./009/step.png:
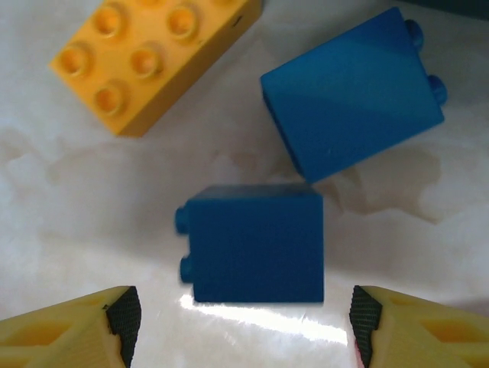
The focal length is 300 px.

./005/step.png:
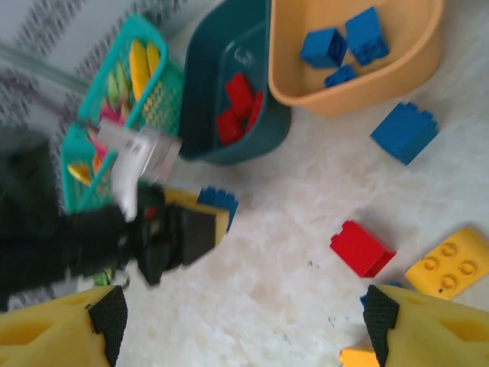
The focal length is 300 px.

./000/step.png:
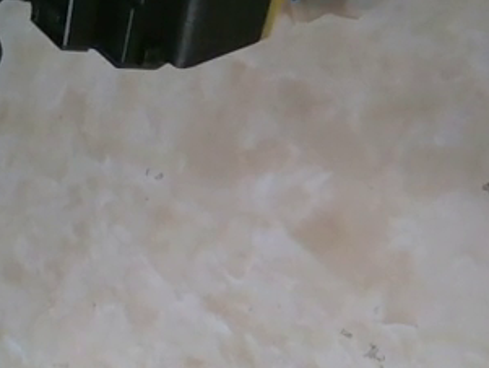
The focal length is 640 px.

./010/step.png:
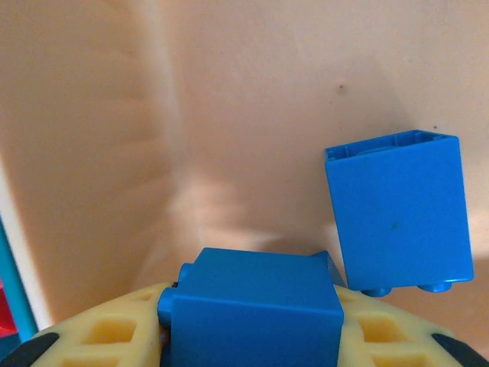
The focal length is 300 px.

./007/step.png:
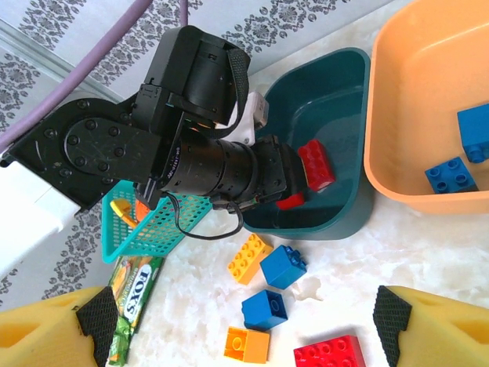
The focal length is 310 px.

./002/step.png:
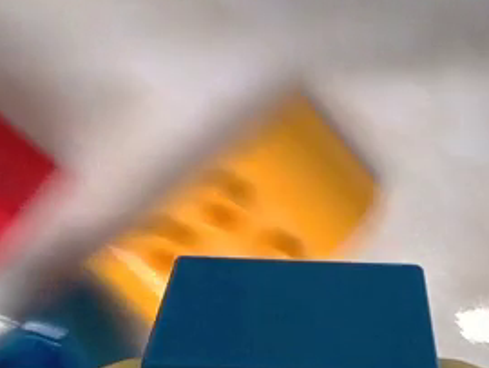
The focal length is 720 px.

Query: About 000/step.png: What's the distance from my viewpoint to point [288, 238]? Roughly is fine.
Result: 0.29 meters
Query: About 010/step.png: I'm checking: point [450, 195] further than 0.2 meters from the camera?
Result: no
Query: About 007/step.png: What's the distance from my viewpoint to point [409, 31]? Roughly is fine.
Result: 0.36 meters
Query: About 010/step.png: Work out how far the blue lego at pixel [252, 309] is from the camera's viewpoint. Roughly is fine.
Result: 0.06 meters
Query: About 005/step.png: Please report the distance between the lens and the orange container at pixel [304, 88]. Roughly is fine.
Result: 0.36 meters
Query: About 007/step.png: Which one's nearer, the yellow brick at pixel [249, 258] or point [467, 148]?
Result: point [467, 148]
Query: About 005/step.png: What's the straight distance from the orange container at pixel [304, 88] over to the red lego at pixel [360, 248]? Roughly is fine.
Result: 0.20 meters
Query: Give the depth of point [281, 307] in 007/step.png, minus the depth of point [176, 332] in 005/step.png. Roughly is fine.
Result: -0.07 meters
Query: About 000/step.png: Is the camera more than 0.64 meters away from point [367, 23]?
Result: no
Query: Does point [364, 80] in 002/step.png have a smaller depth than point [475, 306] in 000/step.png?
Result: yes
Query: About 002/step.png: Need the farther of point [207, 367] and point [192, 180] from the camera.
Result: point [192, 180]
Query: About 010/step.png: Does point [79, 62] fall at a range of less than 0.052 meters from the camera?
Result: no
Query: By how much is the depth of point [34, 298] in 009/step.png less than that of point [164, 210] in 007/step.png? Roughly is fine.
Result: 0.35 meters
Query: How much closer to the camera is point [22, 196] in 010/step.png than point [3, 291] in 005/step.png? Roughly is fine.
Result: 0.13 meters
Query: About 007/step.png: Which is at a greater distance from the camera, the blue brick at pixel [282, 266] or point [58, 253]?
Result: point [58, 253]
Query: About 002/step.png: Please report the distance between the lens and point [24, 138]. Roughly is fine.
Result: 0.17 meters
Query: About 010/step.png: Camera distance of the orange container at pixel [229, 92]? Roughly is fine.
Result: 0.11 meters
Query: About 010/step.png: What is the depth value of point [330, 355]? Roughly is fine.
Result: 0.06 meters
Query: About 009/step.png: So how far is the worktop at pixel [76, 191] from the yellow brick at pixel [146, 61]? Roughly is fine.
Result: 0.06 meters
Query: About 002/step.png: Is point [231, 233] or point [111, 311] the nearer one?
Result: point [231, 233]
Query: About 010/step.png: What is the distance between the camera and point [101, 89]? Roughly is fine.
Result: 0.10 meters
